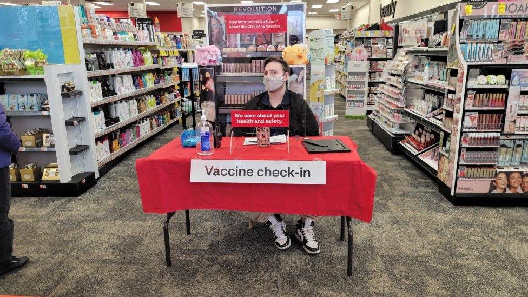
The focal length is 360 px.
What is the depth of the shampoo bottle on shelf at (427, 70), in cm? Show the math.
Edge pixels: (427, 62), (426, 81)
Physical size ≈ 30.0 cm
Size in pixels = √((427 - 426)² + (81 - 62)²) = 19 px
Distance = focal length · physical size / size in pixels = 360 · 30.0 / 19 = 568.4 cm
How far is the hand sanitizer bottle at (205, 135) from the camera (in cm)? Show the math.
Edge pixels: (203, 109), (205, 155)
Physical size ≈ 35.0 cm
Size in pixels = √((205 - 203)² + (155 - 109)²) = 46 px
Distance = focal length · physical size / size in pixels = 360 · 35.0 / 46 = 273.9 cm
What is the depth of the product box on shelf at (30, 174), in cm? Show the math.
Edge pixels: (19, 173), (40, 173)
Physical size ≈ 27.4 cm
Size in pixels = 40 - 19 = 21 px
Distance = focal length · physical size / size in pixels = 360 · 27.4 / 21 = 469.7 cm
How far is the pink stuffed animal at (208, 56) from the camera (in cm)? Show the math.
Edge pixels: (194, 55), (221, 55)
Physical size ≈ 29.2 cm
Size in pixels = 221 - 194 = 27 px
Distance = focal length · physical size / size in pixels = 360 · 29.2 / 27 = 389.3 cm
